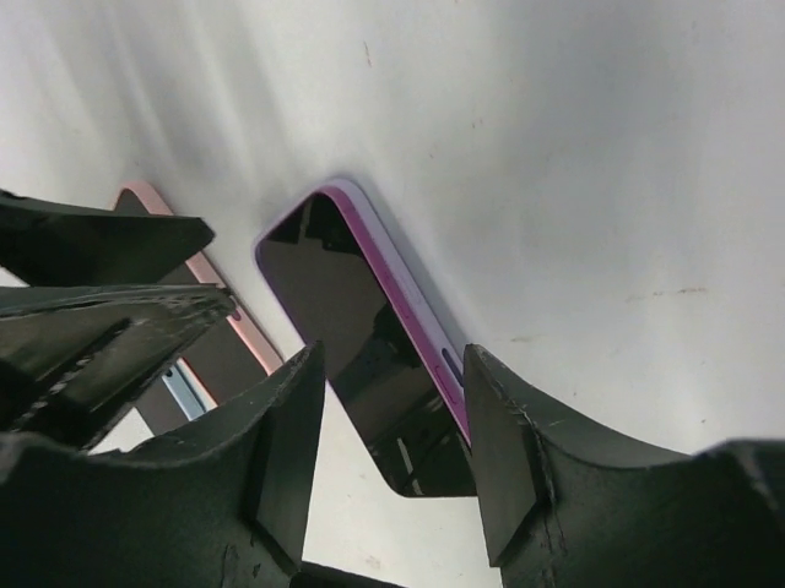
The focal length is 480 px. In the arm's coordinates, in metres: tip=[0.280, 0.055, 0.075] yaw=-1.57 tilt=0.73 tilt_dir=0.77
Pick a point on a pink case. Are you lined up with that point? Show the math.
Pink case: at (239, 337)
Going straight down, the gripper lands at: (471, 291)
Error right in the picture: about -0.133 m
Error up in the picture: about -0.051 m
Picture right, in the arm's axes = (cos(yaw), sin(yaw)) = (cos(-1.57), sin(-1.57)) = (0.001, -1.000)
Picture up, in the arm's axes = (-sin(yaw), cos(yaw)) = (1.000, 0.001)
Move = error right * picture right + error up * picture up = -0.133 * (0.001, -1.000) + (-0.051) * (1.000, 0.001) = (-0.051, 0.133) m
New position = tip + move = (0.280, 0.055) + (-0.051, 0.133) = (0.229, 0.188) m
Distance to move = sqrt((-0.051)^2 + 0.133^2) = 0.142 m
Lined up (within 0.02 m)? 0.142 >= 0.02, so no
